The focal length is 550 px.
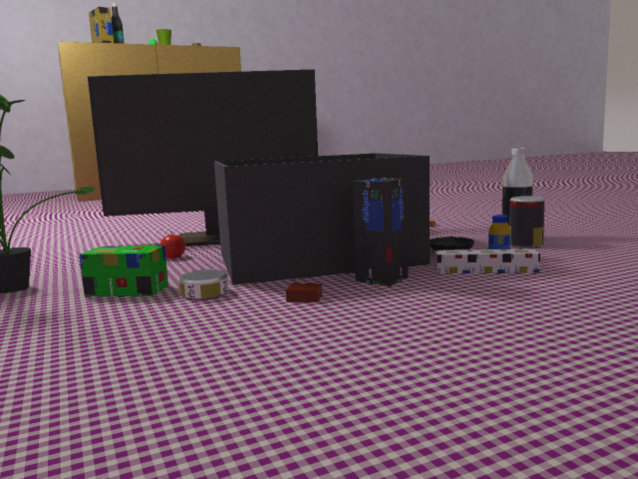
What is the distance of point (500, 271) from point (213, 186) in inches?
31.59

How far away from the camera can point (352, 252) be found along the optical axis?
1072 millimetres

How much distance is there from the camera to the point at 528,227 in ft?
3.995

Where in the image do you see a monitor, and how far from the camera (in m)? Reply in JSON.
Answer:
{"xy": [191, 132], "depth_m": 1.453}

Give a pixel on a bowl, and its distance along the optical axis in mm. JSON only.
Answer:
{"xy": [451, 241], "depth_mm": 1251}

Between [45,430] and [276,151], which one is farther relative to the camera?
[276,151]

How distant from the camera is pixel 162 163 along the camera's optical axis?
4.787ft

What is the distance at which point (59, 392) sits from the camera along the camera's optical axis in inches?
23.83

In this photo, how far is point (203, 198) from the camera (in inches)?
58.55

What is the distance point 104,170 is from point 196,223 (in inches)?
17.14

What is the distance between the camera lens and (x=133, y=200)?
146.8cm

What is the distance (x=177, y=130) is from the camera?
4.752ft

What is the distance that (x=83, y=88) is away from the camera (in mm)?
2647

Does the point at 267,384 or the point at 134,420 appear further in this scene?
the point at 267,384

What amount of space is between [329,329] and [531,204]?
2.184 ft

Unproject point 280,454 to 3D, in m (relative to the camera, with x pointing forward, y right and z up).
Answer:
(0.469, -0.033, -0.184)

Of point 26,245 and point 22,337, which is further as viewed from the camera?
point 26,245

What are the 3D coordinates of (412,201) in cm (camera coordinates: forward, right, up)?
(108.4, 18.4, 7.6)

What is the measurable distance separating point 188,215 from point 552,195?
1421mm

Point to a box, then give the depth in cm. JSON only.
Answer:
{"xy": [124, 270], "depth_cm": 97.0}
